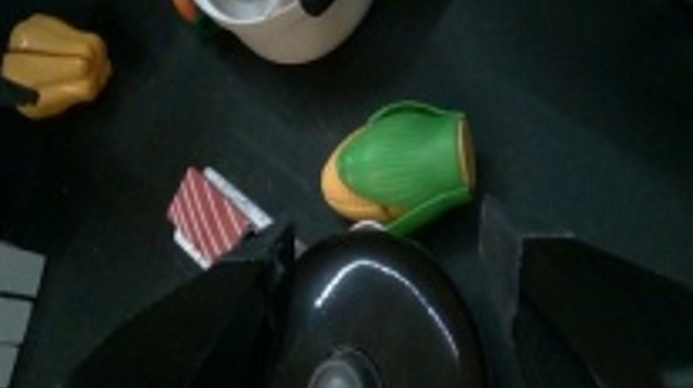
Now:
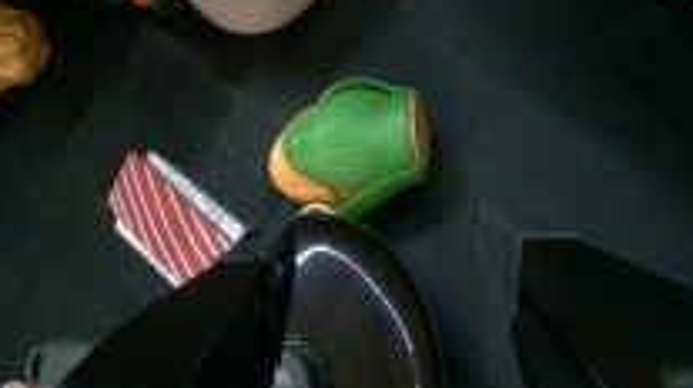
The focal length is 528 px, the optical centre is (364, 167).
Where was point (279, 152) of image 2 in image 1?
[332, 171]
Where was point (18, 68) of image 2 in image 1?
[83, 86]
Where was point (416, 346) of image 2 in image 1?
[463, 356]
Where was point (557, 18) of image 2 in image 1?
[600, 45]
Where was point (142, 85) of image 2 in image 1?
[198, 104]
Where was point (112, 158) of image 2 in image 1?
[172, 173]
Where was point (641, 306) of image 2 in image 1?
on the gripper
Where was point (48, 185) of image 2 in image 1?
[109, 197]
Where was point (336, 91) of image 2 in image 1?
[385, 115]
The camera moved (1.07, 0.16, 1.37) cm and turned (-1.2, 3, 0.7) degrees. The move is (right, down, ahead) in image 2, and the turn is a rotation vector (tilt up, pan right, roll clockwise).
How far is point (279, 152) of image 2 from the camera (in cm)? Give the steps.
Same point in image 1: (332, 171)
Lens distortion: small
Corrected for the turn = (332, 171) rotated by (1.2, -3, -0.7) degrees = (304, 160)
Shift in x = 304 - 279 = 25 px
Pixels from centre = 304 - 364 = -60 px
Depth = (focal length × move right - pixels from centre × move ahead) / shift = (528 × 1.07 - (-60) × 1.37) / 25 = (564.96 - (-82.2)) / 25 = 647.16 / 25 = 25.9 cm
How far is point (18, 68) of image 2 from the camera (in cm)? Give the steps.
Same point in image 1: (83, 86)
Lens distortion: small, but non-square pixels can throw off triangulation
Estimated depth ≈ 34.0 cm
